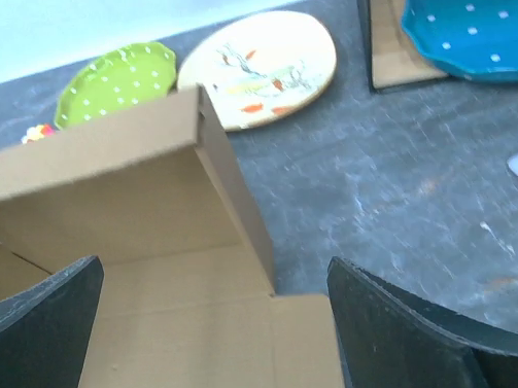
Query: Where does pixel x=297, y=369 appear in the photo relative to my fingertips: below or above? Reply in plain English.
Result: In the photo, pixel x=297, y=369 is below the fingertips.
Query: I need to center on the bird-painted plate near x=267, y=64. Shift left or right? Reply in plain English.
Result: Aligning the TCP with the bird-painted plate near x=267, y=64 requires a shift to the right.
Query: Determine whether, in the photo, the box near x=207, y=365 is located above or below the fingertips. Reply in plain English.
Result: In the photo, the box near x=207, y=365 is below the fingertips.
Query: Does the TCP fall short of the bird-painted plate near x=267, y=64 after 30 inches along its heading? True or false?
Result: False
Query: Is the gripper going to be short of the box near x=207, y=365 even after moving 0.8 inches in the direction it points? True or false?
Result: True
